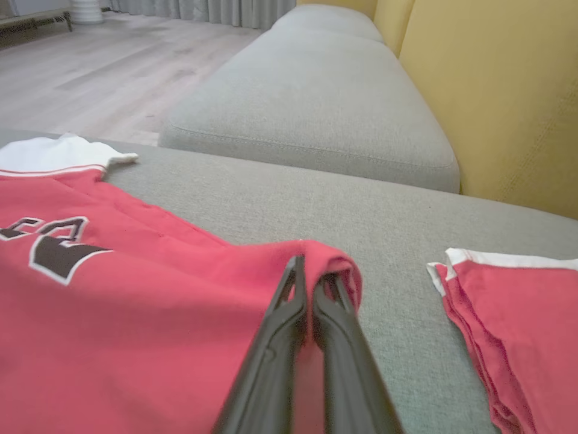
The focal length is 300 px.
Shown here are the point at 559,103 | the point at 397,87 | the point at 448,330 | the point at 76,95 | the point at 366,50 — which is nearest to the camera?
the point at 448,330

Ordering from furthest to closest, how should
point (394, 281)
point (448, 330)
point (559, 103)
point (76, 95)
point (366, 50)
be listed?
1. point (76, 95)
2. point (366, 50)
3. point (559, 103)
4. point (394, 281)
5. point (448, 330)

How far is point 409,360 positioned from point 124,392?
158mm

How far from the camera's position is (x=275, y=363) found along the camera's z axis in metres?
0.065

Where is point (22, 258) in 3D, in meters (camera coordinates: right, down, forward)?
(-0.156, 0.024, 0.176)

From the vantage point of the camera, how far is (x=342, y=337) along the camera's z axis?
0.228 feet

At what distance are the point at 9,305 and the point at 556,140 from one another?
602mm

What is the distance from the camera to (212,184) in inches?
12.45

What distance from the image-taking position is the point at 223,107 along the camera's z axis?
55.2cm

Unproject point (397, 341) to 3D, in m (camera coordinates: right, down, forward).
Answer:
(0.071, 0.081, 0.184)

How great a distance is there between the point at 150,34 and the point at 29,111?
164.7cm

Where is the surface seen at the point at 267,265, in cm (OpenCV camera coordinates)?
(-1.2, 2.7, 16.5)

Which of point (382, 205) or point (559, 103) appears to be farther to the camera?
point (559, 103)

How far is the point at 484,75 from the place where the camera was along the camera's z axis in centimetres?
55.0

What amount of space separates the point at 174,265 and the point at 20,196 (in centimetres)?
17.0

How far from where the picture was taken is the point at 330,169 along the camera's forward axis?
0.506m

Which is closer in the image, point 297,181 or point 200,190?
point 200,190

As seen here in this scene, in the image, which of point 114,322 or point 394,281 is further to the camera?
point 394,281

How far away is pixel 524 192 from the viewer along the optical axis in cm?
44.6

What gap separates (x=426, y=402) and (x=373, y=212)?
0.181m

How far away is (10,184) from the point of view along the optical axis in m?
0.264

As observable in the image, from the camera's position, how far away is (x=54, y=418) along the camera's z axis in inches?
5.14

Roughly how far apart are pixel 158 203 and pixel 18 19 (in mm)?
2644
